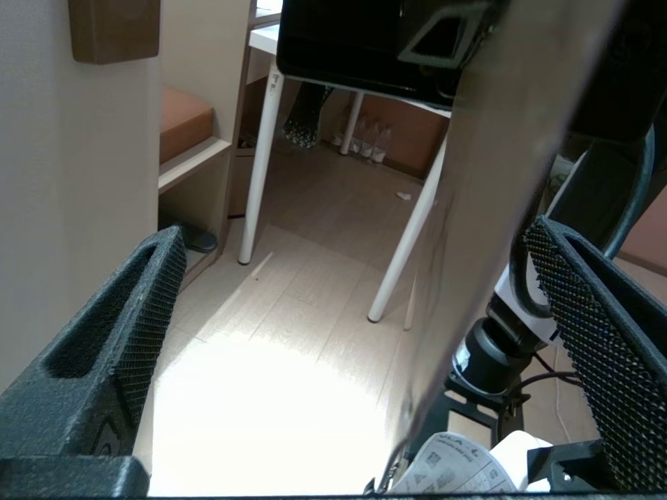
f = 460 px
how far away is point (103, 232) from the camera in this shot
Use feet. Number only.

1.5

Next, the distance between point (339, 325) and point (189, 396). Use feet. Number only.

1.7

Depth estimate for point (208, 253), please. Use feet. Number only.

4.7

Where along the depth axis is point (339, 325), counting from the camera? Use feet. Number only.

4.7

Can you measure point (103, 232) to point (208, 253)? Use feet. Number only.

3.1

Work out how far point (300, 390) is from the camera's viewpoint. Use feet. Number only.

4.0

